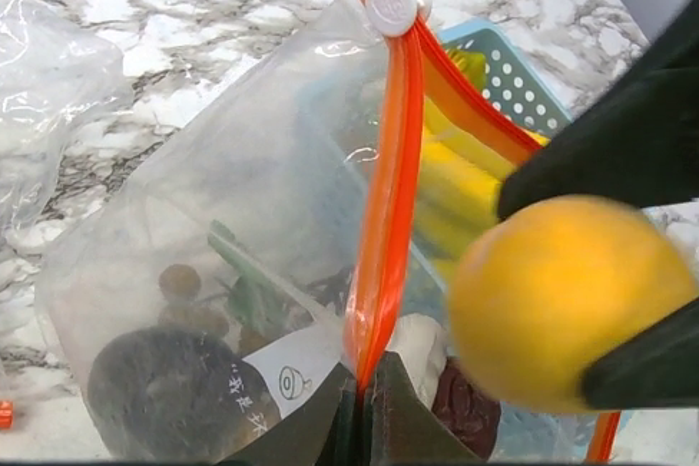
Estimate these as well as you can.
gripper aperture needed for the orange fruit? ~2.3 in
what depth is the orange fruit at ~4.9 in
